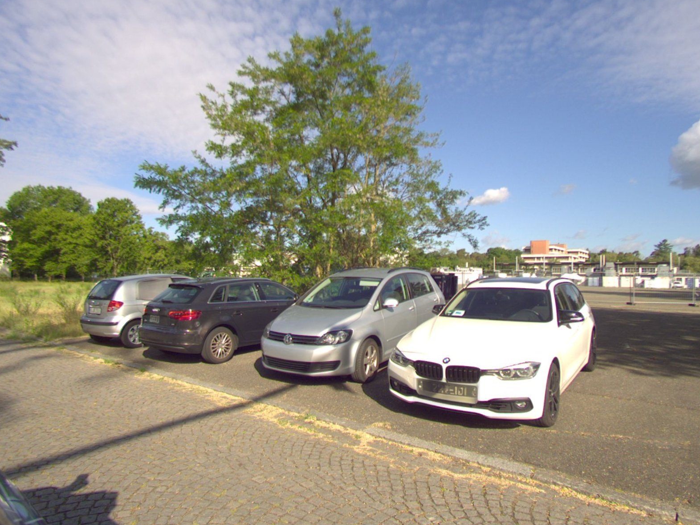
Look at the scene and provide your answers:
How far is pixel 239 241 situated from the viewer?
530 inches

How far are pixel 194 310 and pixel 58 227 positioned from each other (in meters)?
74.8

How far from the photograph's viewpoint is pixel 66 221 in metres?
67.6

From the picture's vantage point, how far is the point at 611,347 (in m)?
8.60

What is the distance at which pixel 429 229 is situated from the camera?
2080 centimetres

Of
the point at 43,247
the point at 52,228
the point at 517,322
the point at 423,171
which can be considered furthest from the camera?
the point at 52,228

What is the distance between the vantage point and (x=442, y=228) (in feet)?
68.3

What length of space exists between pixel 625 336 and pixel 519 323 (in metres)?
6.40

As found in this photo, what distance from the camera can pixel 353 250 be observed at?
18.6 m

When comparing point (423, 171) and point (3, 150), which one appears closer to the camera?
point (423, 171)

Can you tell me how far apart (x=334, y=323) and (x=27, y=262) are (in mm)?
74646

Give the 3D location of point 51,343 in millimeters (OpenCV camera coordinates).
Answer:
(-6765, 1796, 10078)

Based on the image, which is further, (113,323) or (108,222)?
(108,222)

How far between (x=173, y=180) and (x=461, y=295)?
1059 cm

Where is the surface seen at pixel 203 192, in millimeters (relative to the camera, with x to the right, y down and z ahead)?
(-4613, -2141, 13985)

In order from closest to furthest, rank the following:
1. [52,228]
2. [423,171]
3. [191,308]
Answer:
[191,308] < [423,171] < [52,228]

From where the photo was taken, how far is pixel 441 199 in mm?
19151

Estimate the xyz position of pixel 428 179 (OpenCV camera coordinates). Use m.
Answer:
(3.54, -3.64, 20.07)

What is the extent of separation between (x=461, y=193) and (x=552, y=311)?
1342 centimetres

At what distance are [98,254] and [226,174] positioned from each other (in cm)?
5053

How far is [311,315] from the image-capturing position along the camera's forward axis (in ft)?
21.2

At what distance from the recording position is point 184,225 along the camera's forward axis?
502 inches

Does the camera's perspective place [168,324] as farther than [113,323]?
No
